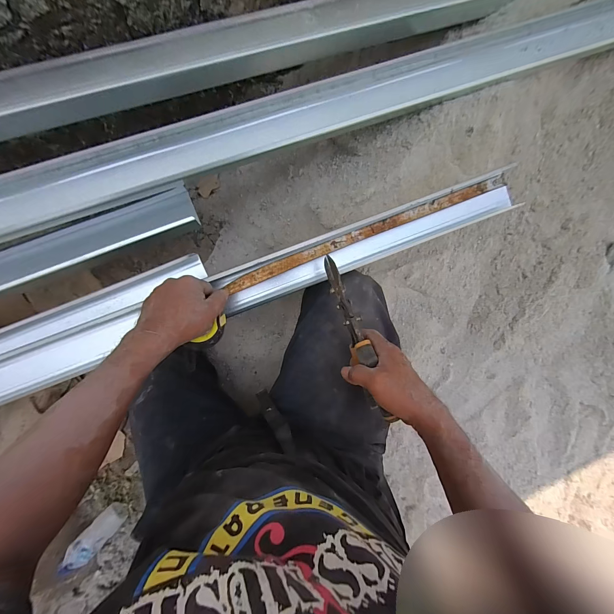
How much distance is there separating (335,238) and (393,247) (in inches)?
4.21

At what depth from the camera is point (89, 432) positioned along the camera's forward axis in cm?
28.7

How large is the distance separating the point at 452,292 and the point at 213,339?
62.2 centimetres

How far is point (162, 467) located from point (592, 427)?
1104 mm

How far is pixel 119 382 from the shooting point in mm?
309

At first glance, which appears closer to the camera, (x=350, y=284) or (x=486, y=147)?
(x=350, y=284)

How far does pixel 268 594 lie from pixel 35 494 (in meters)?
0.23

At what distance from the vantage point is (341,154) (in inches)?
23.35

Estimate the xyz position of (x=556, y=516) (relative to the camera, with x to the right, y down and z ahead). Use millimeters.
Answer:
(714, 599, 828)

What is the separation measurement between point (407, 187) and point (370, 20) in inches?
10.66

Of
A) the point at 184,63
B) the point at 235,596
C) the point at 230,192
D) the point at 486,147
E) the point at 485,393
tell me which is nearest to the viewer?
the point at 235,596

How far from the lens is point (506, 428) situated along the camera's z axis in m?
0.80

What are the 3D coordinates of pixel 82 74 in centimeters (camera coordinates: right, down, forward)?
(-33.0, -34.2, 42.6)

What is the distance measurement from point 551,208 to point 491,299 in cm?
25.5

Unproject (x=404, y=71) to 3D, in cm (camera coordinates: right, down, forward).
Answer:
(16.5, -39.8, 49.0)

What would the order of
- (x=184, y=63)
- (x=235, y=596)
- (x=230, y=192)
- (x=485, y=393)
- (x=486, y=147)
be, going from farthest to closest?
(x=485, y=393)
(x=230, y=192)
(x=486, y=147)
(x=184, y=63)
(x=235, y=596)

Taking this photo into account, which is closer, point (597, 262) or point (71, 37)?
point (71, 37)

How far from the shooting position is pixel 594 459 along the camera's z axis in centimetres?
83.2

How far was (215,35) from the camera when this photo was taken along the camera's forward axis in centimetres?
44.7

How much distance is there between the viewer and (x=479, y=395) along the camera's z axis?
798mm

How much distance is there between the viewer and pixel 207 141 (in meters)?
0.47

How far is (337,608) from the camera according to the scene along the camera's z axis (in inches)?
7.33

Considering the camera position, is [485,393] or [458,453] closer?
[458,453]
